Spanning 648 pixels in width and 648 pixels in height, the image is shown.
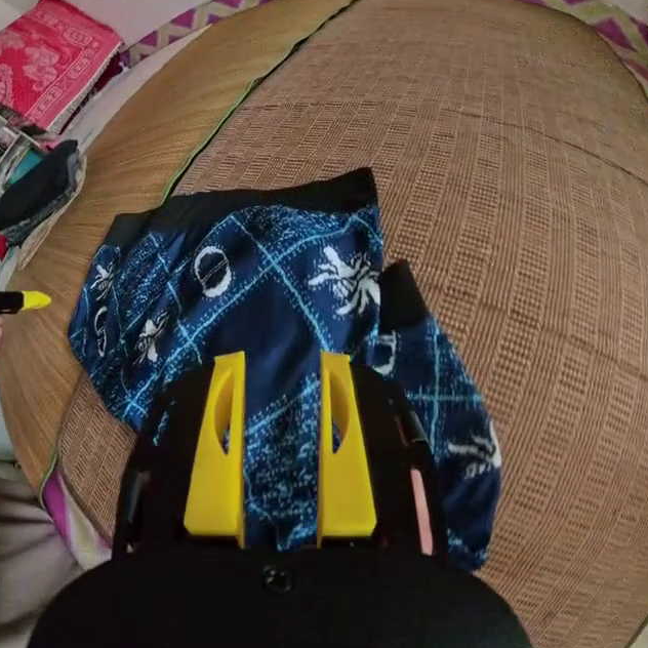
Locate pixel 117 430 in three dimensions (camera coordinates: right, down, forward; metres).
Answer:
(-0.253, 0.127, 0.281)

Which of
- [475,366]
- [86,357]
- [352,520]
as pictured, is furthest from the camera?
[86,357]

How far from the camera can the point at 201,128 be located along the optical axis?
1.464 ft

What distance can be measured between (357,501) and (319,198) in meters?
0.297

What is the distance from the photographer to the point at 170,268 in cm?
31.4

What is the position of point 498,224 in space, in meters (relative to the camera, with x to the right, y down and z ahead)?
(0.175, -0.102, 0.255)

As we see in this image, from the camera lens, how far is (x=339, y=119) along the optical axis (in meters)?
0.358

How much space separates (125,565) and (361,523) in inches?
2.08

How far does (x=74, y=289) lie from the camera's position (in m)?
0.410

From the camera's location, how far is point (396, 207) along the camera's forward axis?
28.7 cm

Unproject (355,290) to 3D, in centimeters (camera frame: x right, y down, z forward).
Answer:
(2.7, -2.9, 24.7)

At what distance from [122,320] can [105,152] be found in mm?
712

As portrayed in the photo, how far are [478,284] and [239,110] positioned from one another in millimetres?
489

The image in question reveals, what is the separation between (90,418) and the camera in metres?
0.300

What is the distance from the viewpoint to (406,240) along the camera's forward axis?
0.891ft

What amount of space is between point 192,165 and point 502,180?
1.450 feet

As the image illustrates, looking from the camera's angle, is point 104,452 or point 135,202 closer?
point 104,452

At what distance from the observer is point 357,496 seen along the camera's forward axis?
63 millimetres

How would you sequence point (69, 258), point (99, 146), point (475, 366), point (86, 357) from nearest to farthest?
point (475, 366)
point (86, 357)
point (69, 258)
point (99, 146)

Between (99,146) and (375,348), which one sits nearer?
(375,348)

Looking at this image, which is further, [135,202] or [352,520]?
[135,202]

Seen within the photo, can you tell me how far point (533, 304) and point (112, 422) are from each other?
18.83 inches

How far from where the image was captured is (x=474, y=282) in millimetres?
244
